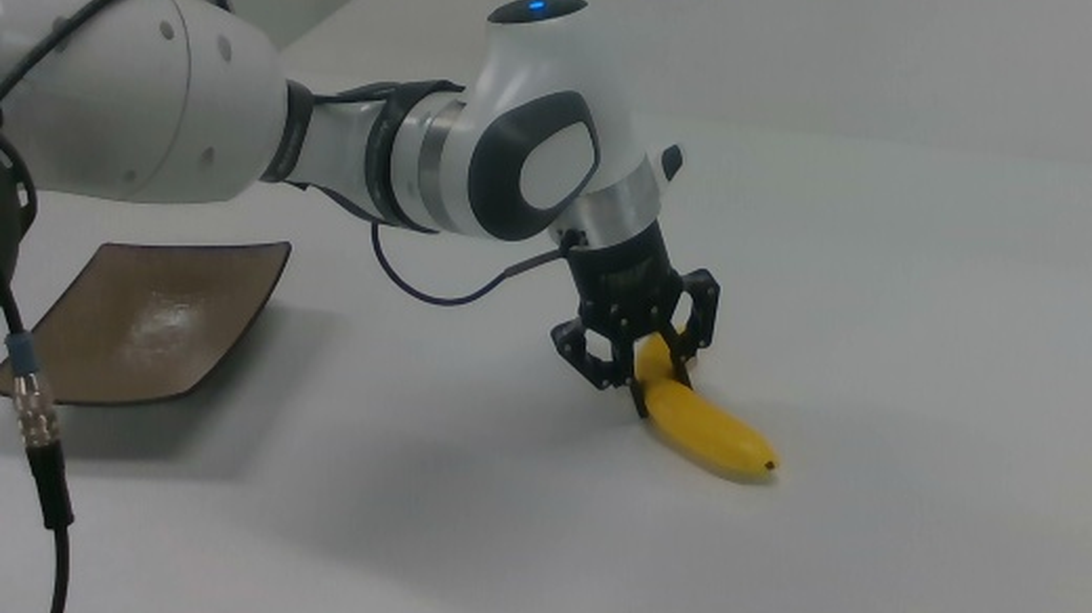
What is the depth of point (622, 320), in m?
0.970
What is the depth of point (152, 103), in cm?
59.3
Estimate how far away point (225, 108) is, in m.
0.620
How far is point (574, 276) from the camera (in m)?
0.953
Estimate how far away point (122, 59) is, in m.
0.581
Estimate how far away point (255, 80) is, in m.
0.636
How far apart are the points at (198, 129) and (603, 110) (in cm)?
31.7
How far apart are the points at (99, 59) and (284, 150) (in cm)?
22.7
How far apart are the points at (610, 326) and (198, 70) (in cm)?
44.3
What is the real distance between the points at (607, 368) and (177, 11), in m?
0.492
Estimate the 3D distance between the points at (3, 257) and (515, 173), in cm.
33.2
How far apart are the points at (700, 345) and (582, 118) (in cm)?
25.8
